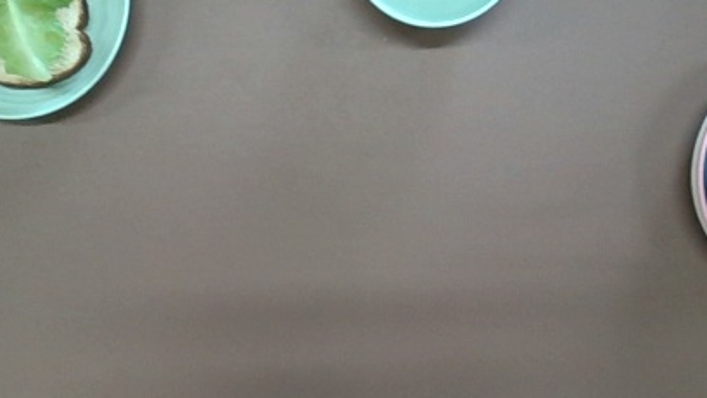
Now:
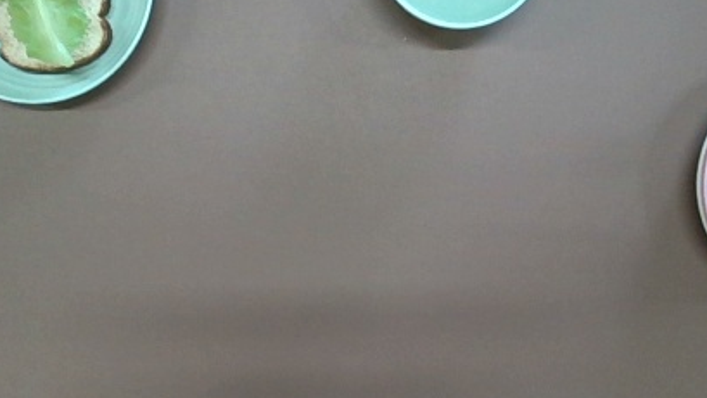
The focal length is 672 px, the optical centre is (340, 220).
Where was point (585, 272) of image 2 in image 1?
[577, 270]
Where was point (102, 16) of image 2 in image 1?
[81, 29]
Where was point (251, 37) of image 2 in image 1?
[230, 44]
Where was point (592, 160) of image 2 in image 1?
[580, 155]
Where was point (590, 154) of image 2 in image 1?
[578, 150]
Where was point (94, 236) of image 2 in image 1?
[81, 248]
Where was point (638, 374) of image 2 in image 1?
[636, 373]
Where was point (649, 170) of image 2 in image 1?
[640, 164]
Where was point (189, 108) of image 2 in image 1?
[170, 117]
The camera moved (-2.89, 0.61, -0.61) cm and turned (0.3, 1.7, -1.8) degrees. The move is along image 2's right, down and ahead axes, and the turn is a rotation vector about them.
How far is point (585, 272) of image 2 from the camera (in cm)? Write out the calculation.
Match in image 1: (577, 270)
Lens distortion: small
Without the rotation = (577, 270) rotated by (-0.3, -1.7, 1.8) degrees = (553, 280)
Disparity in x = 553 − 585 = -32 px
Pixels from centre = 553 − 340 = 213 px
Depth = (focal length × move right − pixels from centre × move ahead) ÷ disparity = (672 × (-2.89) − 213 × (-0.61)) ÷ (-32) = (-1942.08 − (-129.93)) ÷ (-32) = -1812.15 ÷ (-32) = 56.6 cm
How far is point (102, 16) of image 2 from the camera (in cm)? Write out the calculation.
Match in image 1: (81, 29)
Lens distortion: small
Without the rotation = (81, 29) rotated by (-0.3, -1.7, 1.8) degrees = (64, 22)
Disparity in x = 64 − 102 = -38 px
Pixels from centre = 64 − 340 = -276 px
Depth = (focal length × move right − pixels from centre × move ahead) ÷ disparity = (672 × (-2.89) − (-276) × (-0.61)) ÷ (-38) = (-1942.08 − 168.36) ÷ (-38) = -2110.44 ÷ (-38) = 55.5 cm
